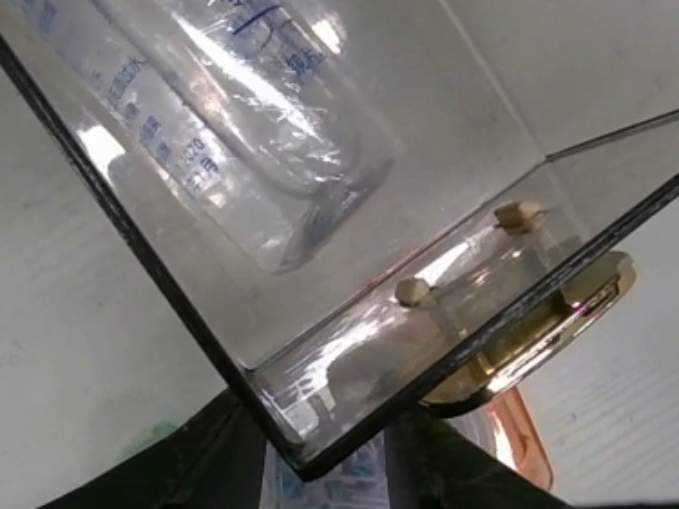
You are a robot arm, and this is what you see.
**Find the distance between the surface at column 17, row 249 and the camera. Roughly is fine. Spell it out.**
One hundred ninety-nine millimetres.

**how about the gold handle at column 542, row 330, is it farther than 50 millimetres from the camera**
Yes.

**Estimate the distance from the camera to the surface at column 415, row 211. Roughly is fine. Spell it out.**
Two hundred twenty-two millimetres.

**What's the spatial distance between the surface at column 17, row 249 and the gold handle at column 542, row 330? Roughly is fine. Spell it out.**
One hundred forty-seven millimetres.

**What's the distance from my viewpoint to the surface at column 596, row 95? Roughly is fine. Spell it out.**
Two hundred thirty-seven millimetres.

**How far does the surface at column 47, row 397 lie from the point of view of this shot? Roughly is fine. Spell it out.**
One hundred ninety-seven millimetres.

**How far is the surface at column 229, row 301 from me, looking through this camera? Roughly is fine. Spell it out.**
Two hundred seven millimetres.

